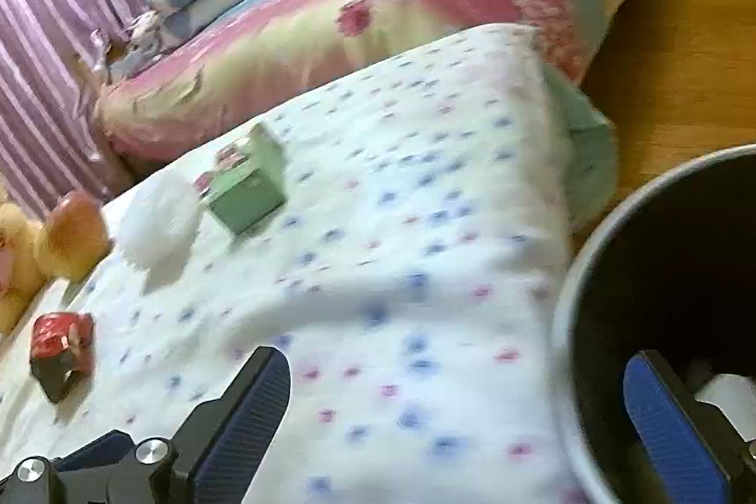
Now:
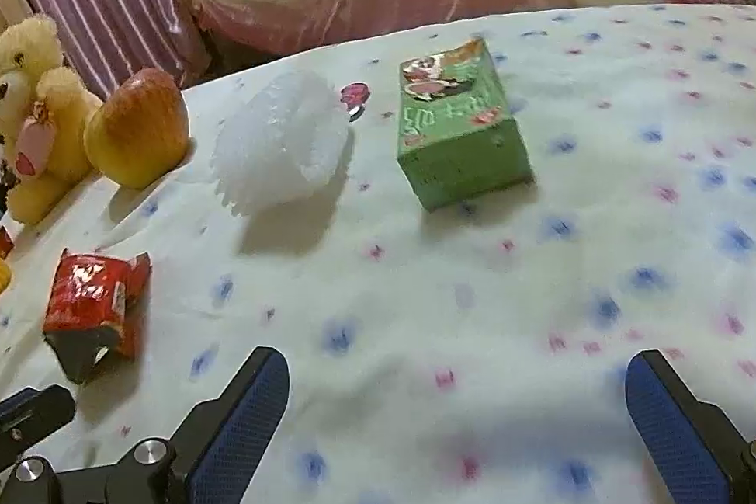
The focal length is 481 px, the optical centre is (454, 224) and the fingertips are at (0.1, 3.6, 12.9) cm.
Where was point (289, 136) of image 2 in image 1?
[158, 215]
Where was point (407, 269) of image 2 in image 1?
[222, 269]
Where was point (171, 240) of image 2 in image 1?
[105, 302]
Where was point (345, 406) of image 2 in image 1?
[188, 345]
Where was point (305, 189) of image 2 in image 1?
[172, 245]
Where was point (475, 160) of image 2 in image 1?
[250, 199]
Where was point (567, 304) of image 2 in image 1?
[289, 260]
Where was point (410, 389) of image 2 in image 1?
[213, 324]
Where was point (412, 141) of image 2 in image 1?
[212, 198]
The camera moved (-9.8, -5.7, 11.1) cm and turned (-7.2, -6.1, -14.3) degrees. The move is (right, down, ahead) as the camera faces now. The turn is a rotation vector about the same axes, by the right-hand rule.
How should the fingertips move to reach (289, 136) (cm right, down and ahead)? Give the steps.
In image 1: (158, 215)
Lens distortion: too large to triangulate
Depth ≈ 21.9 cm
Right of the camera ≈ -7.9 cm
Down from the camera ≈ -4.2 cm
From the fingertips = (right, down, depth) − fingertips = (-7.9, -4.2, 21.9) − (0.1, 3.6, 12.9) = (-8.0, -7.8, 9.0) cm
Between the fingers? no
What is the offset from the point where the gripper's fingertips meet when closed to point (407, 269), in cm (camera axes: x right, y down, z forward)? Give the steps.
In image 1: (222, 269)
Lens distortion: too large to triangulate
Depth ≈ 18.2 cm
Right of the camera = (x − centre x) × depth / focal length = (407 − 454) × 18.2 / 481 = -1.8 cm
Down from the camera = (y − centre y) × depth / focal length = (269 − 224) × 18.2 / 481 = 1.7 cm
From the fingertips = (right, down, depth) − fingertips = (-1.8, 1.7, 18.2) − (0.1, 3.6, 12.9) = (-1.9, -1.9, 5.3) cm
Between the fingers? no
